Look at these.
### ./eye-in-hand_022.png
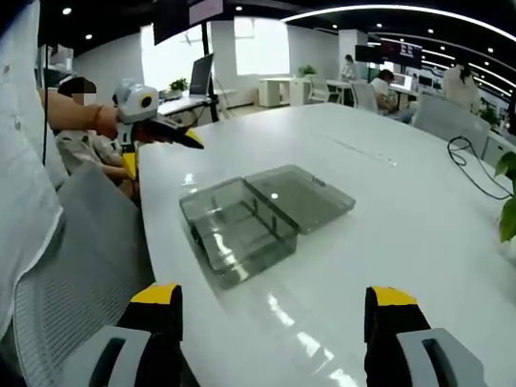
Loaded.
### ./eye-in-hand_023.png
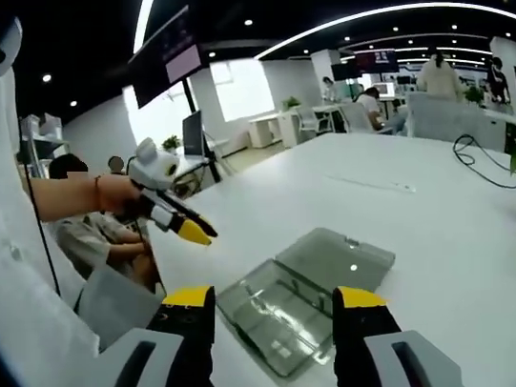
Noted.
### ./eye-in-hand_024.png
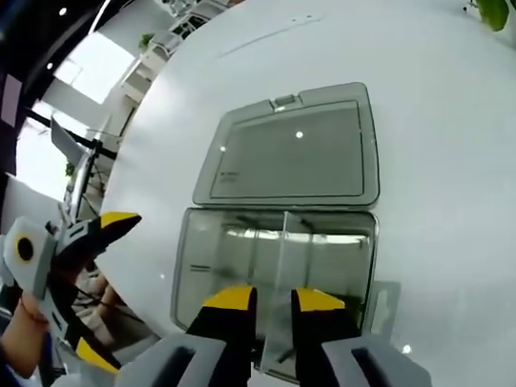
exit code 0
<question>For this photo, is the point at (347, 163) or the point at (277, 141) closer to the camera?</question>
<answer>The point at (347, 163).</answer>
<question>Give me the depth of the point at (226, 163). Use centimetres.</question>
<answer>20.1cm.</answer>
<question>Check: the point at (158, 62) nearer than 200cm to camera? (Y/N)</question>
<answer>N.</answer>
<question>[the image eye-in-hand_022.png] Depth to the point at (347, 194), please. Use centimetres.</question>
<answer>35.8cm.</answer>
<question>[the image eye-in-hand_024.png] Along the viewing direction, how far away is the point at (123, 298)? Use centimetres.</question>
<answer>30.9cm.</answer>
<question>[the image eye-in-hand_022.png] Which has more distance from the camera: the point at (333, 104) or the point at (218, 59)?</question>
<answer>The point at (218, 59).</answer>
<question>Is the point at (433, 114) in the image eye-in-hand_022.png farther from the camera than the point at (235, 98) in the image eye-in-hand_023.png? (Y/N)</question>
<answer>N.</answer>
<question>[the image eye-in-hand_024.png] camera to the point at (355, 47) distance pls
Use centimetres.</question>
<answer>19.6cm.</answer>
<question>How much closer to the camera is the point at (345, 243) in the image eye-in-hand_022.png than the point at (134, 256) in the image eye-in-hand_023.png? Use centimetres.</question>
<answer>52.0cm.</answer>
